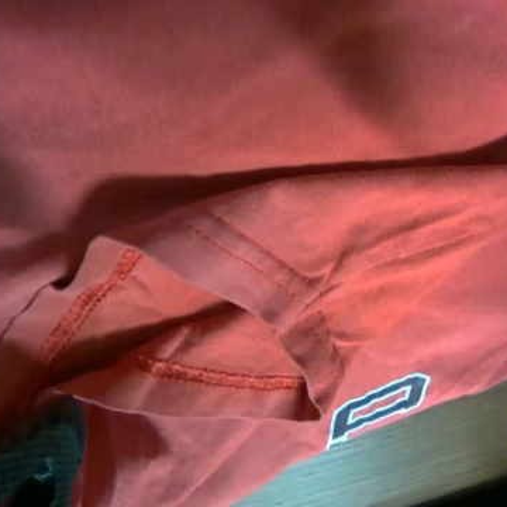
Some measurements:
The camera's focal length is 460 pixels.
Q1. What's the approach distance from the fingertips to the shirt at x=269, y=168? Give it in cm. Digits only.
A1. 5.3

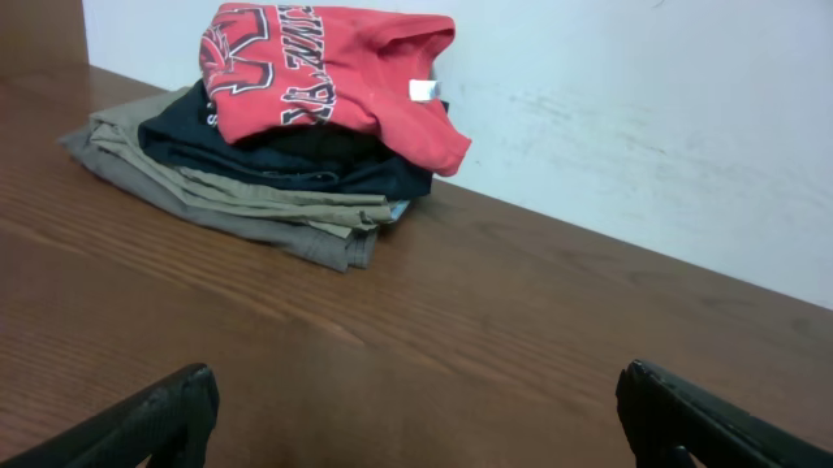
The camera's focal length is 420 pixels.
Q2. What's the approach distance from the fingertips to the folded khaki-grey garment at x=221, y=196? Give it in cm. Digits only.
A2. 28.6

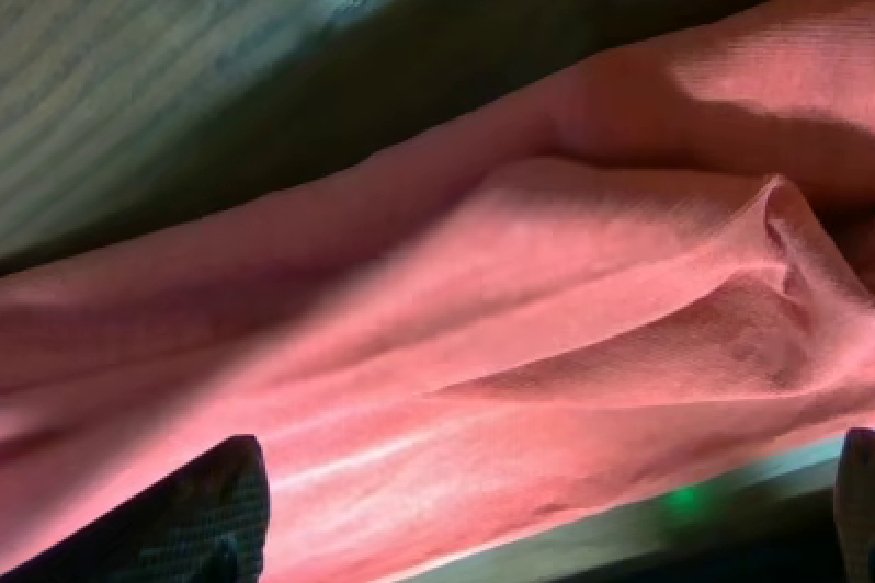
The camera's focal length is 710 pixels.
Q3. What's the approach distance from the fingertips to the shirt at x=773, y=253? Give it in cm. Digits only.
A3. 3.8

